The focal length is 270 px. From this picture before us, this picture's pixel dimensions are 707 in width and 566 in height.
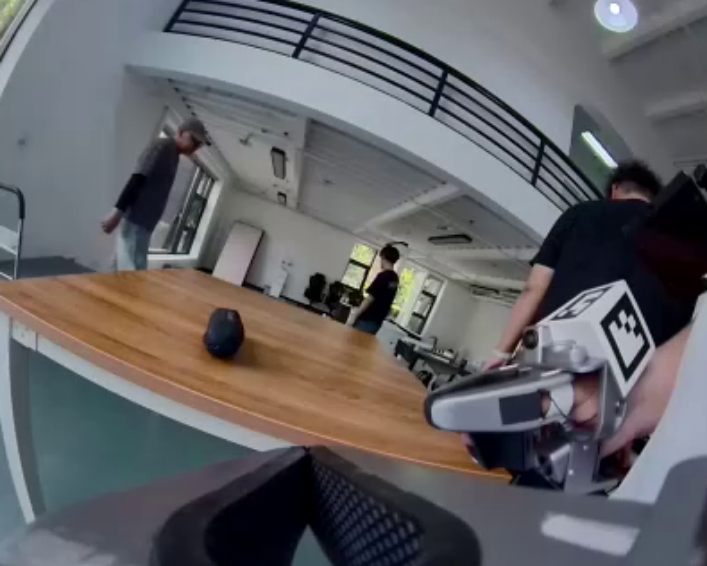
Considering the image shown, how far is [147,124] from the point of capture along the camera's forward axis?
223.9 centimetres

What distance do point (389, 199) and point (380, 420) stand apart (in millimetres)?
3692

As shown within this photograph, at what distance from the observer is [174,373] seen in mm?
298

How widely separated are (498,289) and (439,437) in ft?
18.260

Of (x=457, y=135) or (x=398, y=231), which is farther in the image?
(x=398, y=231)

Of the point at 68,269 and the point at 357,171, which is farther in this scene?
the point at 357,171

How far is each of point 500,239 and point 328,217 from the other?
306.1 centimetres

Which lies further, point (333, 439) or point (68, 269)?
point (68, 269)

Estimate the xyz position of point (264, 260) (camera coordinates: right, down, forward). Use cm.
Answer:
(-178.4, -47.4, 526.2)

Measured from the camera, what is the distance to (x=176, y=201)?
386.0 centimetres

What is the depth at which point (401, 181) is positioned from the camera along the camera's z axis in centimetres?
324.5

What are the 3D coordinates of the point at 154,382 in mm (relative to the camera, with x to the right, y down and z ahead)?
(-250, 126, 272)

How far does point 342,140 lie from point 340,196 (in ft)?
4.906

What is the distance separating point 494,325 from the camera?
518.4 centimetres

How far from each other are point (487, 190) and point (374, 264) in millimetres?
3193

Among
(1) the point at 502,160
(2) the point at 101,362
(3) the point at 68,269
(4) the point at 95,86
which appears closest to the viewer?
(2) the point at 101,362

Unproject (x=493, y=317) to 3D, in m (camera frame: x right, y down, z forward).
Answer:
(2.806, 0.652, 5.300)

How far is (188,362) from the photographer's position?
0.342 metres

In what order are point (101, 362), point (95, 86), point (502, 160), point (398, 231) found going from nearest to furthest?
point (101, 362)
point (95, 86)
point (502, 160)
point (398, 231)

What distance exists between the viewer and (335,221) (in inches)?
210.20

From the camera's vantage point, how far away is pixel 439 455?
0.386 m

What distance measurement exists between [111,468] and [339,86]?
2734 millimetres

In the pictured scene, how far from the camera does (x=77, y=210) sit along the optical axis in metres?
1.677
